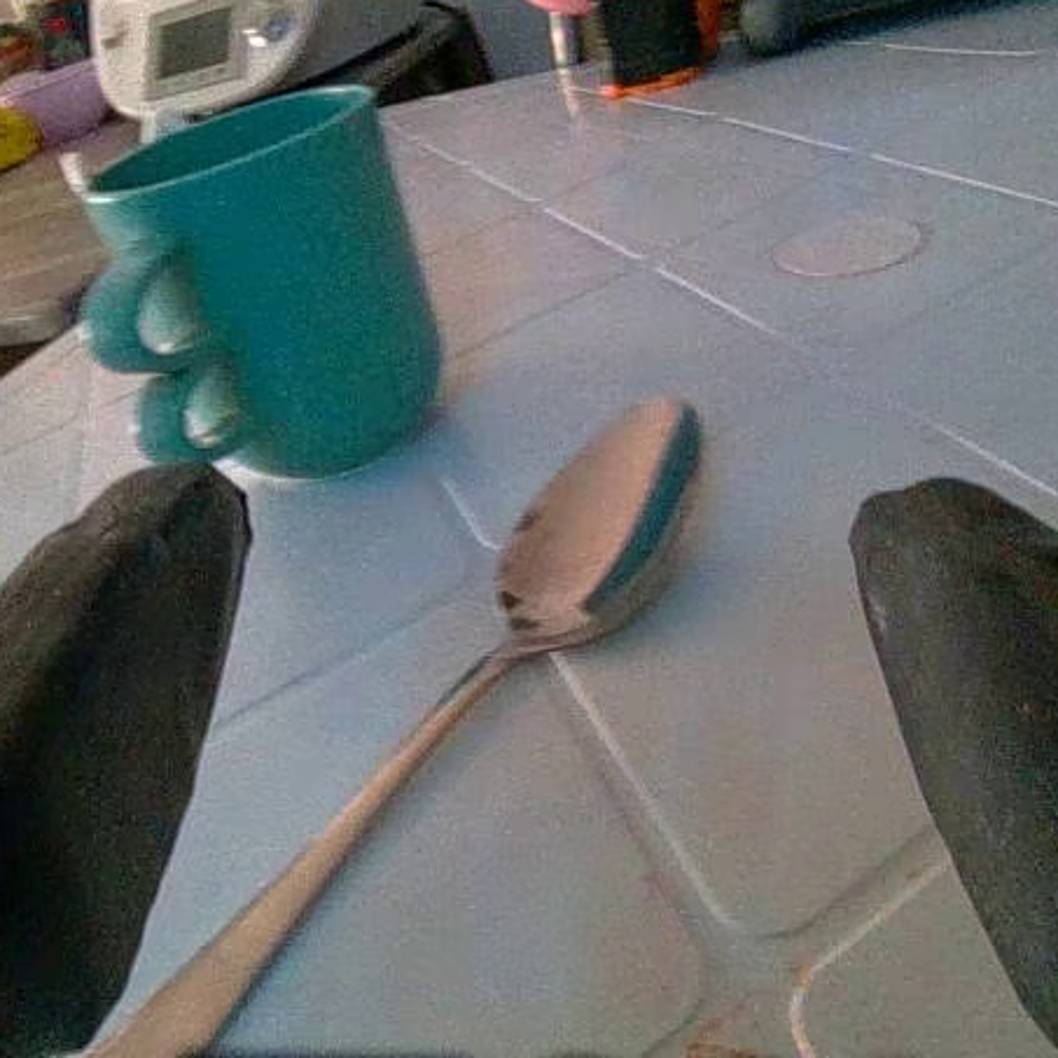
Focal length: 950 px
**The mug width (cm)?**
approx. 8.5 cm

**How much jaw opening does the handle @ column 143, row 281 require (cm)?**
approx. 2.5 cm

